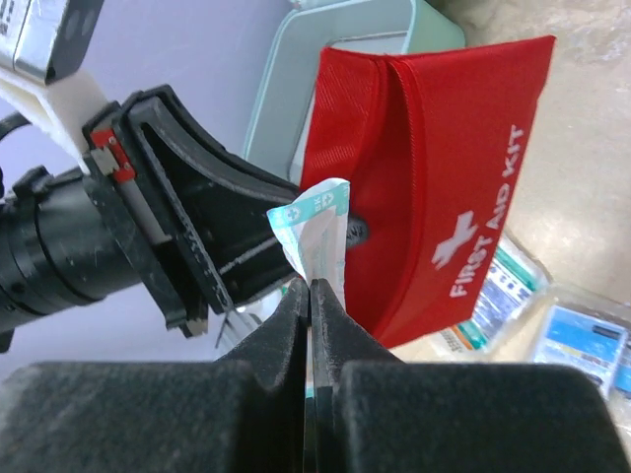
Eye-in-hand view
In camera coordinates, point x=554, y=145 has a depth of 0.348m.
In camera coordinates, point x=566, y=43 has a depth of 0.353m.
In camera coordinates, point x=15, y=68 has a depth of 0.140m.
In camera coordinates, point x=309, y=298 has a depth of 0.123m.
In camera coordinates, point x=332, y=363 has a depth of 0.077m.
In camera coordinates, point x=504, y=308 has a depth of 0.348m.
